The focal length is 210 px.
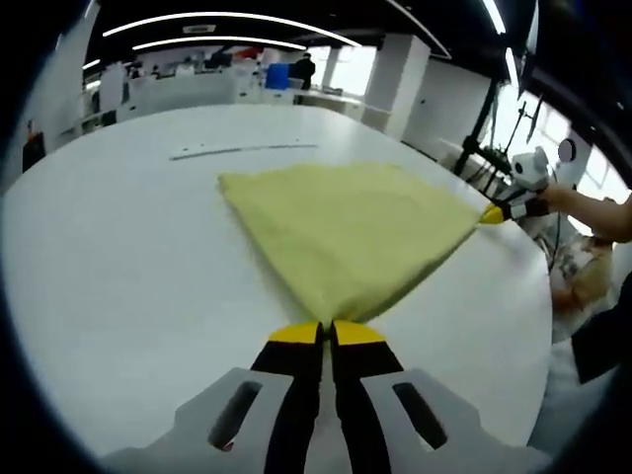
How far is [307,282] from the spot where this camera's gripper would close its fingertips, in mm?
23

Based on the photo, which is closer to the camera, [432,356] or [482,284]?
[432,356]

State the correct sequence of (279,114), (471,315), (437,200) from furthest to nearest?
(279,114), (437,200), (471,315)

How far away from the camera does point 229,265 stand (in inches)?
5.79

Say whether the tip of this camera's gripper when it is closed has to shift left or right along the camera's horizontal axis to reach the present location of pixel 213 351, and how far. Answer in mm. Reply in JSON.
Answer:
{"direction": "left", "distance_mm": 63}

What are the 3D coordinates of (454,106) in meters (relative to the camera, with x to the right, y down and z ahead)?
(2.835, -2.738, 3.310)

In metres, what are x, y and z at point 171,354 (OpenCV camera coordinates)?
(-0.091, 0.073, 0.083)

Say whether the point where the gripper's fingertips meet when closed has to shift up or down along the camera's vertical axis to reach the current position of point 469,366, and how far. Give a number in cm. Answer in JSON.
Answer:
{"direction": "down", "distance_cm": 5.9}

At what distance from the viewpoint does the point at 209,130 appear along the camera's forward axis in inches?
15.08

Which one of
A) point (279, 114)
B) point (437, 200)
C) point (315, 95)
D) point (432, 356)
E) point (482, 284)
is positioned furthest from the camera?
point (315, 95)

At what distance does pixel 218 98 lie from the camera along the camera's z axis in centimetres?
70.9

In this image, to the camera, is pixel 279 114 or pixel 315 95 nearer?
pixel 279 114

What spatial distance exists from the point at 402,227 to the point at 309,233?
10.6 cm

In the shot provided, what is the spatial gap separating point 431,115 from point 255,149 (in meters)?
4.97

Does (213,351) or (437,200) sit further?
(437,200)

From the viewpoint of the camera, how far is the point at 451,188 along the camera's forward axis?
445 mm

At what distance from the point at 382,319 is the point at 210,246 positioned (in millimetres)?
147

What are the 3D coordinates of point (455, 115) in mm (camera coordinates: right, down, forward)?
(2846, -2534, 3378)

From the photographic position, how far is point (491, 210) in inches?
11.36

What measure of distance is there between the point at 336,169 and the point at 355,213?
0.370 ft

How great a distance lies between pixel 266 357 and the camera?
0.07 meters

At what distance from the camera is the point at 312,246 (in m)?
0.17

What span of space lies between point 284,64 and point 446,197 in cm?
254.1

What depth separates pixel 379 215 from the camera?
228mm

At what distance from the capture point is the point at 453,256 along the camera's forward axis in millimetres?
221

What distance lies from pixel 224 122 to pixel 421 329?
23.15 inches

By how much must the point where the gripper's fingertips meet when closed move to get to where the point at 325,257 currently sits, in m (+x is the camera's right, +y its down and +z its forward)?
(0.003, -0.031, 0.035)
